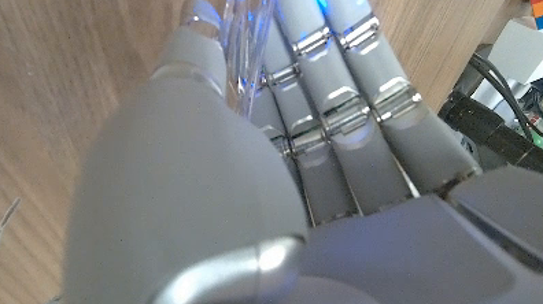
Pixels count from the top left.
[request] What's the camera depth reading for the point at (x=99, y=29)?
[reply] 0.137 m.
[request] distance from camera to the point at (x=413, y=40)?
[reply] 0.283 m.
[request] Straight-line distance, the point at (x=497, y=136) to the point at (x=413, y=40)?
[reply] 0.238 m.
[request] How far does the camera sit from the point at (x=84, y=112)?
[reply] 0.157 m.
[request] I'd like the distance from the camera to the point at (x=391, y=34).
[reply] 0.260 m.
